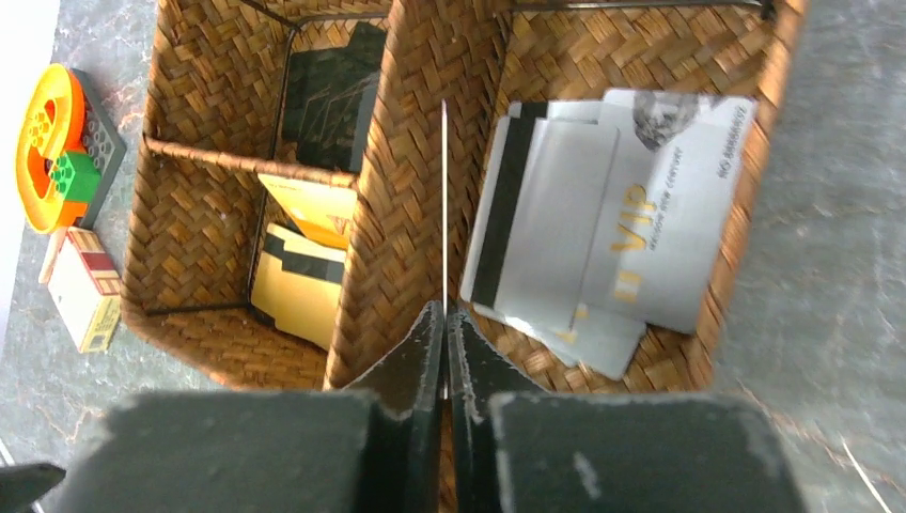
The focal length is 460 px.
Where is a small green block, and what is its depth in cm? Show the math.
Location: (77, 176)
Opposite edges: (66, 200), (84, 153)
Apparent span = sqrt((84 - 66)^2 + (200 - 153)^2) = 50 px
Real span ≈ 4.4 cm
Depth = focal length * real span / apparent span = 460 * 4.4 / 50 = 40.5 cm
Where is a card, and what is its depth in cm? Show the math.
Location: (677, 160)
Opposite edges: (625, 315), (681, 95)
Apparent span = sqrt((681 - 625)^2 + (315 - 95)^2) = 227 px
Real span ≈ 8.5 cm
Depth = focal length * real span / apparent span = 460 * 8.5 / 227 = 17.2 cm
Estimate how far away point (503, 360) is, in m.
0.096
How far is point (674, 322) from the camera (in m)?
0.169
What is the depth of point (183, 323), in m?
0.245
